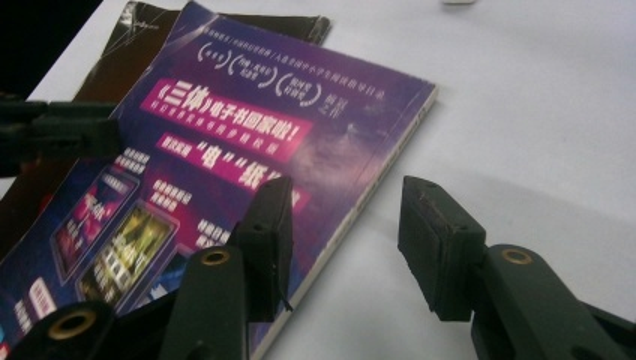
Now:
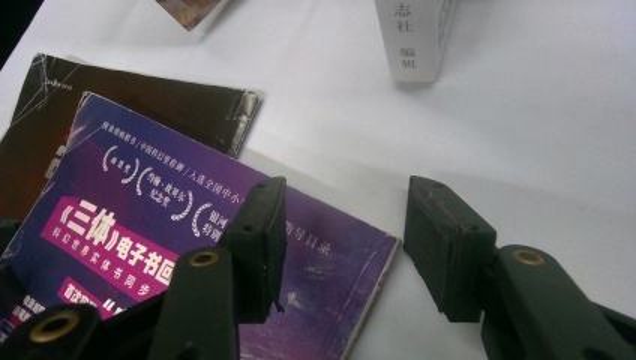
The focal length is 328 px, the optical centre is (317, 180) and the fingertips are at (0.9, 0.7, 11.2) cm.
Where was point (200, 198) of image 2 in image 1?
[283, 71]
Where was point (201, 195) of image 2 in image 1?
[284, 69]
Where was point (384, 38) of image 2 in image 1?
out of view
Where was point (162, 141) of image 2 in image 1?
[253, 37]
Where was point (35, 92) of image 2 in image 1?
[124, 31]
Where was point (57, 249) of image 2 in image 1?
[155, 117]
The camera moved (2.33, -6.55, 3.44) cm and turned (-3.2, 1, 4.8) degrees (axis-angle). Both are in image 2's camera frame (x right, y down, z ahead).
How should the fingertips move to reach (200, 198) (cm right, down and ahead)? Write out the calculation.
Same point in image 1: (283, 71)
Lens distortion: small
Without the rotation = (283, 71) rotated by (3.2, -1, -4.8) degrees = (266, 54)
Disparity in y = 54 − 198 = -144 px
Pixels from centre = 54 − 180 = -126 px
Depth = (focal length × move down − pixels from centre × move ahead) ÷ disparity = (328 × (-6.55) − (-126) × 3.44) ÷ (-144) = (-2148.4 − (-433.44)) ÷ (-144) = -1714.96 ÷ (-144) = 11.9 cm
Right of the camera = (x − centre x) × depth ÷ focal length = (200 − 317) × 11.9 ÷ 328 = -4.2 cm
Down from the camera = (y − centre y) × depth ÷ focal length = (198 − 180) × 11.9 ÷ 328 = 0.7 cm
Offset = (right, down, depth) − fingertips = (-4.2, 0.7, 11.9) − (0.9, 0.7, 11.2) = (-5.1, 0.0, 0.7) cm
Would closing now pinch that exact spot? no
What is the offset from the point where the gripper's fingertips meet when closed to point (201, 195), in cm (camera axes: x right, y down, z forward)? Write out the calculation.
Same point in image 1: (284, 69)
Lens distortion: small
Without the rotation = (284, 69) rotated by (3.2, -1, -4.8) degrees = (267, 51)
Disparity in y = 51 − 195 = -144 px
Pixels from centre = 51 − 180 = -129 px
Depth = (focal length × move down − pixels from centre × move ahead) ÷ disparity = (328 × (-6.55) − (-129) × 3.44) ÷ (-144) = (-2148.4 − (-443.76)) ÷ (-144) = -1704.64 ÷ (-144) = 11.8 cm
Right of the camera = (x − centre x) × depth ÷ focal length = (201 − 317) × 11.8 ÷ 328 = -4.2 cm
Down from the camera = (y − centre y) × depth ÷ focal length = (195 − 180) × 11.8 ÷ 328 = 0.5 cm
Offset = (right, down, depth) − fingertips = (-4.2, 0.5, 11.8) − (0.9, 0.7, 11.2) = (-5.1, -0.2, 0.6) cm
Would closing now pinch that exact spot? no
